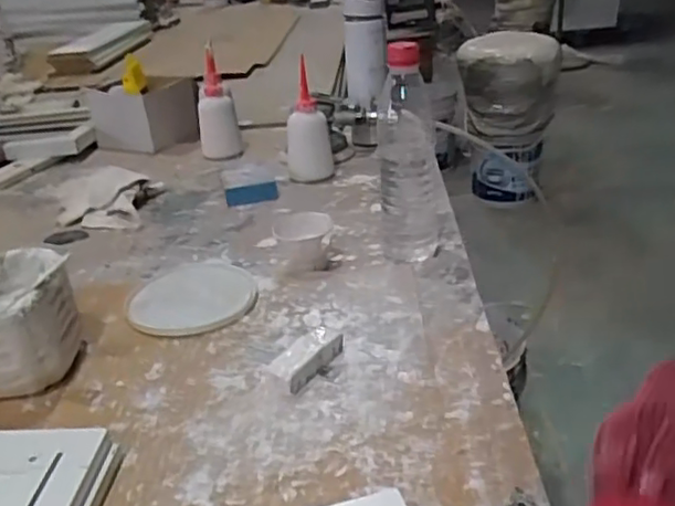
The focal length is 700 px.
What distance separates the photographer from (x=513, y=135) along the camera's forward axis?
261.2 cm

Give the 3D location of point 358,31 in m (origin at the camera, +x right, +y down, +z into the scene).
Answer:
(0.031, -0.325, 1.029)

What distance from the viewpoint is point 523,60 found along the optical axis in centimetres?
251.1

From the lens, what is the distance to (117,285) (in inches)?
28.65

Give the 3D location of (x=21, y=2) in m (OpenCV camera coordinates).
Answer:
(-1.152, -0.913, 2.536)

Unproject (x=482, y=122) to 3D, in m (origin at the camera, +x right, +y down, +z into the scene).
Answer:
(0.546, -0.495, 2.664)

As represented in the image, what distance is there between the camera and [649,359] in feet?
6.13

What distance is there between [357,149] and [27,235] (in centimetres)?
48.6

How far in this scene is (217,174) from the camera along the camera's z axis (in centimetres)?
101.3

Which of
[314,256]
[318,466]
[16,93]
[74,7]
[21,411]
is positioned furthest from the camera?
[74,7]

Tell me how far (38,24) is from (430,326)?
2353 mm

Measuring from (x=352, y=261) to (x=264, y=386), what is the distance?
0.751 ft

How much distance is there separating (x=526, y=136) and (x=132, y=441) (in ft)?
7.70

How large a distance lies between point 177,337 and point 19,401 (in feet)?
0.45

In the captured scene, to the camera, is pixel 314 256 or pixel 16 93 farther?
pixel 16 93

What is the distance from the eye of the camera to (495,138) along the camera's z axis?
2639 mm

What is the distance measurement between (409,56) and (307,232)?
203mm

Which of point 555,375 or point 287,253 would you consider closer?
point 287,253

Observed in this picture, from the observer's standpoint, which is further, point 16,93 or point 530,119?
point 530,119

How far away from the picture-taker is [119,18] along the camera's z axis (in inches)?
94.28

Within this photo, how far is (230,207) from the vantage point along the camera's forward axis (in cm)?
92.2

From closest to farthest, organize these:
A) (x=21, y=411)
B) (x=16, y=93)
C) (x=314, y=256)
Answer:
(x=21, y=411) < (x=314, y=256) < (x=16, y=93)

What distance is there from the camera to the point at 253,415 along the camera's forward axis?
52.3 centimetres
